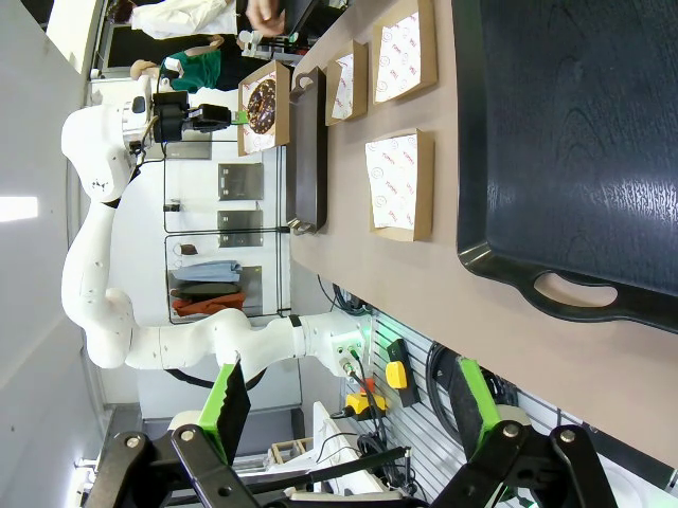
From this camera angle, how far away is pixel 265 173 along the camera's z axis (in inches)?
156.38

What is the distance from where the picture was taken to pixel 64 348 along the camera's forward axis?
9.192 feet

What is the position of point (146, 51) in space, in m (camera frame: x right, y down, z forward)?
(-2.093, -2.244, 3.263)

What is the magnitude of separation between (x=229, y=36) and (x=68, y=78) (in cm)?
168.4

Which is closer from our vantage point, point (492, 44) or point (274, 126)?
point (492, 44)

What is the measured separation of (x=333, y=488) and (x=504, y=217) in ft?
3.649

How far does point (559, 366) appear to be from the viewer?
30.0cm

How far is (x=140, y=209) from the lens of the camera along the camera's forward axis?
3.558 m

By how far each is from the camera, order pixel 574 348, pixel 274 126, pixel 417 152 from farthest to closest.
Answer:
pixel 274 126 → pixel 417 152 → pixel 574 348

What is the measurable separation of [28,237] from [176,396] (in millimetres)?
2457

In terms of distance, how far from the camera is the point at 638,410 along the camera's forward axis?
22.0 centimetres

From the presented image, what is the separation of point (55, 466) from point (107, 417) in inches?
61.15

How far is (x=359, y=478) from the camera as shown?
0.928m

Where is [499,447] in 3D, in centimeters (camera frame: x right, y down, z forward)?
(3.9, 4.6, 8.3)

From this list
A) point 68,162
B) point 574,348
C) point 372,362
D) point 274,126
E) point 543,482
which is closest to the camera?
point 543,482

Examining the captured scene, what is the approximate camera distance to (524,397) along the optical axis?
1.652ft

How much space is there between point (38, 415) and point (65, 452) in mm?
602

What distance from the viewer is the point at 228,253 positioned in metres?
3.989

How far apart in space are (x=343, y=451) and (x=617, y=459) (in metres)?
0.852

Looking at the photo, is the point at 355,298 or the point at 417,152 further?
the point at 355,298

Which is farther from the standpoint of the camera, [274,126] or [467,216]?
[274,126]

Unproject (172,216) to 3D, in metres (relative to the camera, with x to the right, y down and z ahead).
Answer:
(-1.785, -0.483, 3.700)

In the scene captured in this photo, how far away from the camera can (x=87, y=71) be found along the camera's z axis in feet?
9.755
